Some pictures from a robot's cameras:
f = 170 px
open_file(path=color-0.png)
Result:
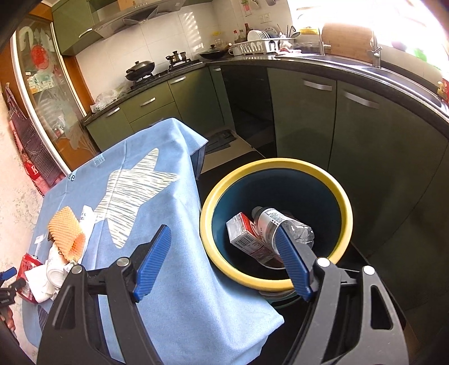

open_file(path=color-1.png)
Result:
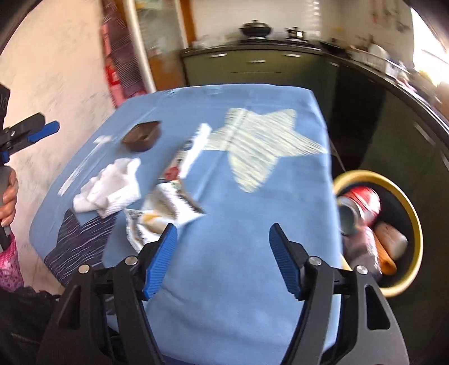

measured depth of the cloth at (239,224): 17.5 cm
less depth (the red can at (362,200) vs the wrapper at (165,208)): The wrapper
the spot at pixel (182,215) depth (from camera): 16.5 cm
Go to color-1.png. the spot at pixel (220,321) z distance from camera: 11.2 cm
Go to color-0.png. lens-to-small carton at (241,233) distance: 28.1 cm
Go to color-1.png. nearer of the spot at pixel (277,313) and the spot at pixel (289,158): The spot at pixel (277,313)
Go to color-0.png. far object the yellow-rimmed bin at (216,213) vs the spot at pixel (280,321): The yellow-rimmed bin at (216,213)
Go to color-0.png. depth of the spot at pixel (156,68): 151.4 cm
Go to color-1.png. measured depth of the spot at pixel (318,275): 6.3 cm
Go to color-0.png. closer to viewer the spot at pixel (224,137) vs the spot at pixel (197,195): The spot at pixel (197,195)
